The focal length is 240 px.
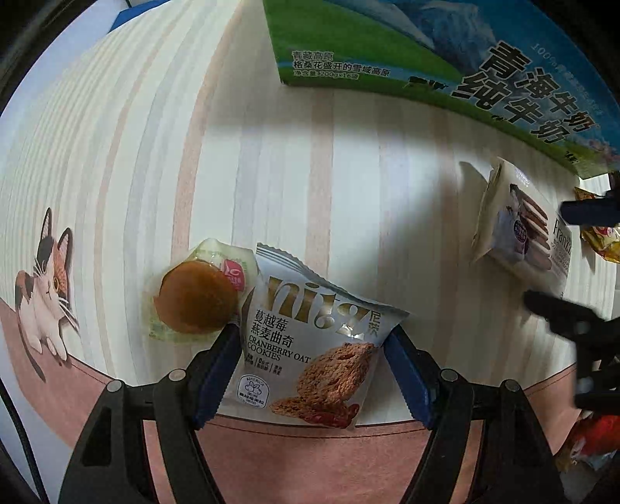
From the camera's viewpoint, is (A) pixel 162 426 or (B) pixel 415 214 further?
(B) pixel 415 214

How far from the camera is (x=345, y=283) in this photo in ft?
0.362

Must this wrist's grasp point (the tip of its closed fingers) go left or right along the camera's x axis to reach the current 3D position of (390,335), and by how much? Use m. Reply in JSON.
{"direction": "right", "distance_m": 0.037}

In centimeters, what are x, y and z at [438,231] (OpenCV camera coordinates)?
(6.6, -1.7, 11.1)

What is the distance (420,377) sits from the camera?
72 millimetres

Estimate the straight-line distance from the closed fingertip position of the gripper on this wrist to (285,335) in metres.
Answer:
0.028

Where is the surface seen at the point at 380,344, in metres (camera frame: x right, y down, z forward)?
(0.032, 0.037, 0.103)

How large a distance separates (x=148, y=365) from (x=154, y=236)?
0.081 metres

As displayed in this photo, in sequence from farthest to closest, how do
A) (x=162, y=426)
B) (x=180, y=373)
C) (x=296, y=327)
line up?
1. (x=296, y=327)
2. (x=180, y=373)
3. (x=162, y=426)

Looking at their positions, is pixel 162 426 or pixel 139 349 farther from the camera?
pixel 139 349

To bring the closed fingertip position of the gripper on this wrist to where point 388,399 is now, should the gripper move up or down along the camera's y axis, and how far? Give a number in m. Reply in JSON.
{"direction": "down", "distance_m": 0.043}

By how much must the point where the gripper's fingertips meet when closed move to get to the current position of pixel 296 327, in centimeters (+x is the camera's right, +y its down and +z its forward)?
(-0.6, -0.6, -2.5)

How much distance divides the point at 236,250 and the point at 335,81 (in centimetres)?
10.7

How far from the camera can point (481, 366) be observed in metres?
0.110

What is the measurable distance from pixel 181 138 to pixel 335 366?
15.0cm

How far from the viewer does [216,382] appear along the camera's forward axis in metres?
0.078

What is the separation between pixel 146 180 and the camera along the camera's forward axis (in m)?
0.113

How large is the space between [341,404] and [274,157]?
12.9cm

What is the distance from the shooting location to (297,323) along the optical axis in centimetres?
10.5

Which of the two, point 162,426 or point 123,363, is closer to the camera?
point 162,426

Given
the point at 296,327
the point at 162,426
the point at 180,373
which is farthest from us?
the point at 296,327

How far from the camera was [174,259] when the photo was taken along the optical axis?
11.4cm

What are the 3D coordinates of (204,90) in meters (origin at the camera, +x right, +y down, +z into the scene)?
(-0.068, -0.111, 0.111)

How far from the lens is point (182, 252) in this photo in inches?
4.46

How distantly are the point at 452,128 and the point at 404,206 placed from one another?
0.067m

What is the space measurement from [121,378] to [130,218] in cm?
11.4

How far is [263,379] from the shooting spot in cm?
10.7
